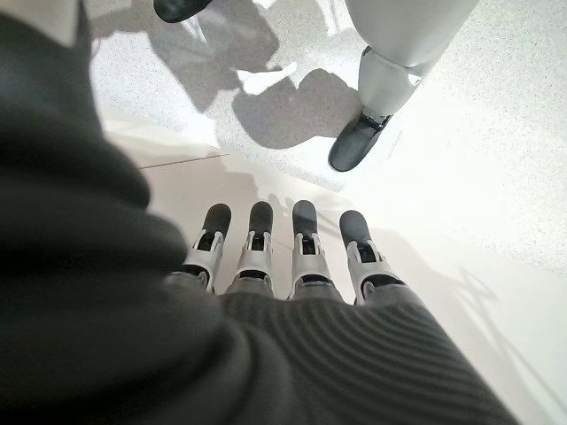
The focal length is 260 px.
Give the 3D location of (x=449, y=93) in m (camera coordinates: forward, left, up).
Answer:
(0.490, -0.352, 0.227)

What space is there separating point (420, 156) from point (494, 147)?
13.4cm

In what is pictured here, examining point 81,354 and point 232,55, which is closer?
point 81,354

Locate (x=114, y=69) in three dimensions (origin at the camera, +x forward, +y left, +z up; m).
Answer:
(0.544, 0.302, 0.301)

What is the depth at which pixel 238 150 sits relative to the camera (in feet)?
1.824

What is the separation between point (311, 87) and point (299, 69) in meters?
0.041

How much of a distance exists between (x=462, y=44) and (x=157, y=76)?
58.1 centimetres

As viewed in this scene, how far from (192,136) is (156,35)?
0.204m

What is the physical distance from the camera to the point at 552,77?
0.456 meters

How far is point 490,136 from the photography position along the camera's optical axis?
49.6 cm

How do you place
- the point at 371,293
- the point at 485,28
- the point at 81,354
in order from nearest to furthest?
1. the point at 81,354
2. the point at 371,293
3. the point at 485,28

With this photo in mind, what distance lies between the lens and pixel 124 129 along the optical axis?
371mm

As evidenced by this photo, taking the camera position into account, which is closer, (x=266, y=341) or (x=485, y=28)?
(x=266, y=341)

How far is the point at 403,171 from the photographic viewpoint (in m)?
0.530

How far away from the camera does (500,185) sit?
1.682ft

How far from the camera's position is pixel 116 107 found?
1.820 feet

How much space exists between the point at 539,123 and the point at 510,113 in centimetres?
5.8

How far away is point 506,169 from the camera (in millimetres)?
505

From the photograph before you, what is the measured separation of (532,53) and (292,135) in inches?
17.65

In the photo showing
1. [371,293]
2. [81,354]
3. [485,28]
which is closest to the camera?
[81,354]

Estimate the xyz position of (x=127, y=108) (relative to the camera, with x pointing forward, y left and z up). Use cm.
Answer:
(55.9, 28.3, 22.6)

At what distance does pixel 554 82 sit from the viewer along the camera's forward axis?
0.458m

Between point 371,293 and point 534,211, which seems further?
point 534,211
